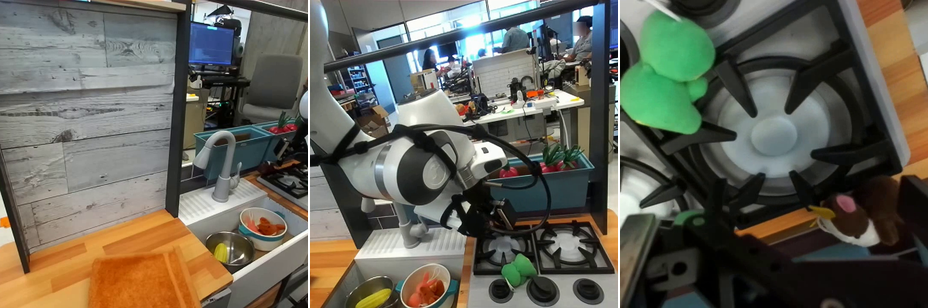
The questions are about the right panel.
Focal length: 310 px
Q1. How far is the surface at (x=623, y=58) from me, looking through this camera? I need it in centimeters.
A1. 17.9 centimeters.

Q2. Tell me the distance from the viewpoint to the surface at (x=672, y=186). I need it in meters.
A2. 0.224 meters.

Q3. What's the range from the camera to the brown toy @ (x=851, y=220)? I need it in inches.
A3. 7.8 inches.

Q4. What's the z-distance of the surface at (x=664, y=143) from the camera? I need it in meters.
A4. 0.204 meters.

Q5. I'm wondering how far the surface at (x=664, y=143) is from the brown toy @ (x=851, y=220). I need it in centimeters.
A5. 13.0 centimeters.

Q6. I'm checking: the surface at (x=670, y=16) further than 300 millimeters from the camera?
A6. No.

